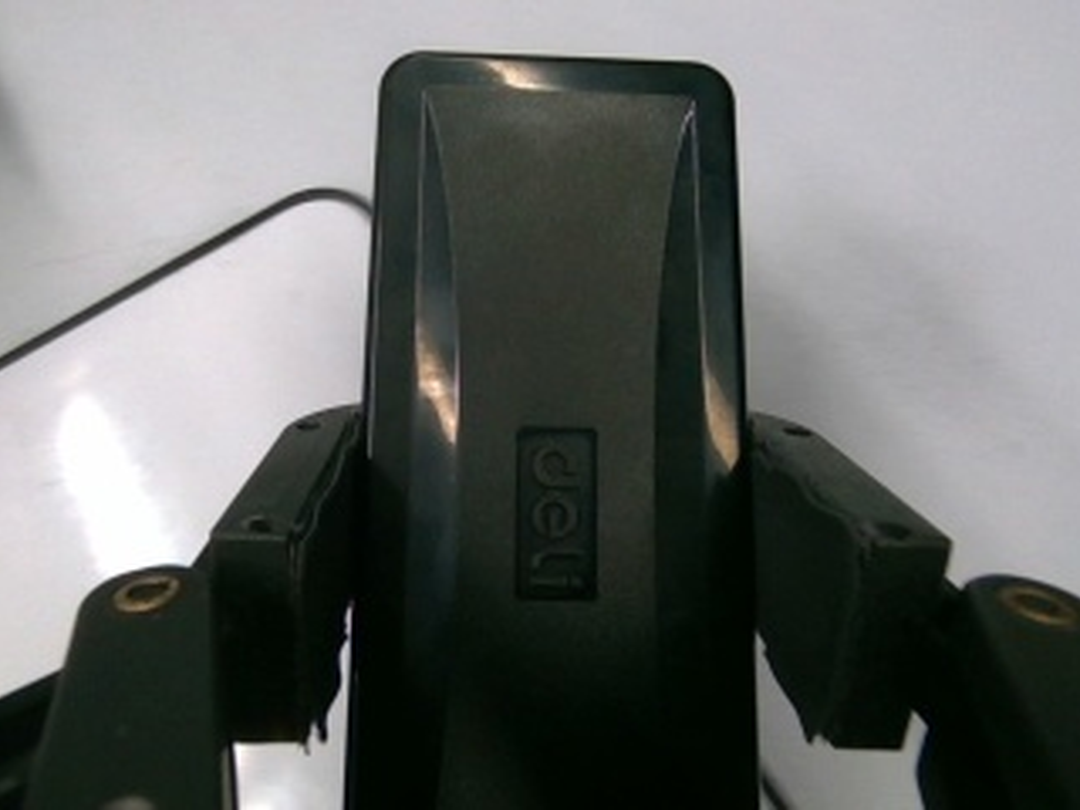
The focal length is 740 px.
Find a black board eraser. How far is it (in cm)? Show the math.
Position in the image: (548, 420)
Edge pixels: (369, 432), (744, 432)
Span in the image = 744 − 369 = 375 px
True span ≈ 4.2 cm
Depth = focal length × true span / span in the image = 740 × 4.2 / 375 = 8.3 cm
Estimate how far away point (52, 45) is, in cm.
23.0
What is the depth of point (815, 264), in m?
0.186
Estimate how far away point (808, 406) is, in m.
0.174
